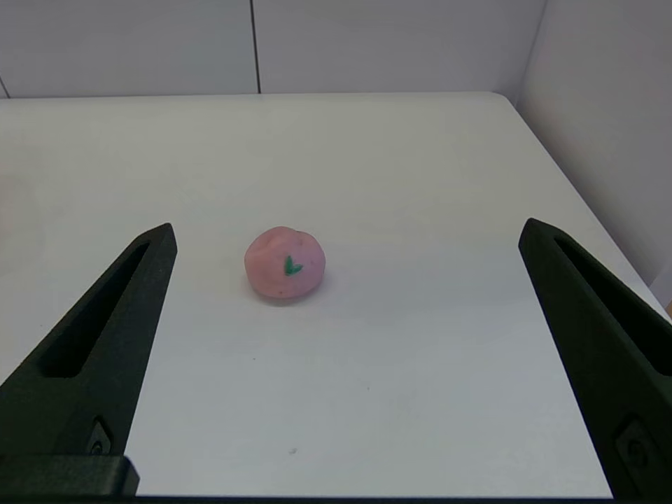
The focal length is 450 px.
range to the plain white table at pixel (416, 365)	12.0 in
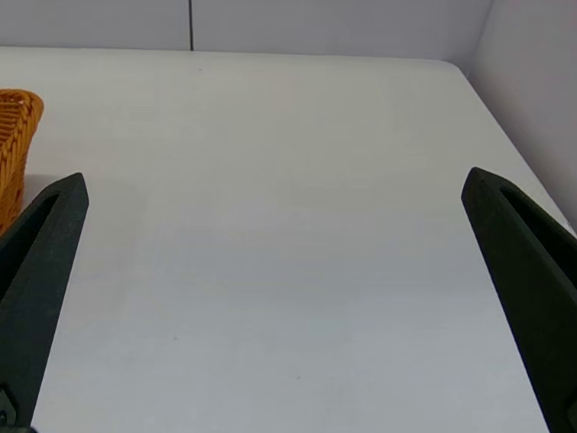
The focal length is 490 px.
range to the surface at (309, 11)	25.6 in
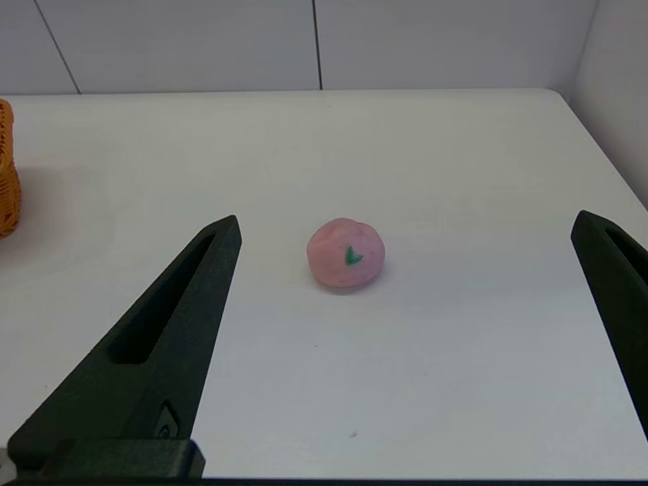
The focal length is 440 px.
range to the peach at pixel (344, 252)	12.8 in
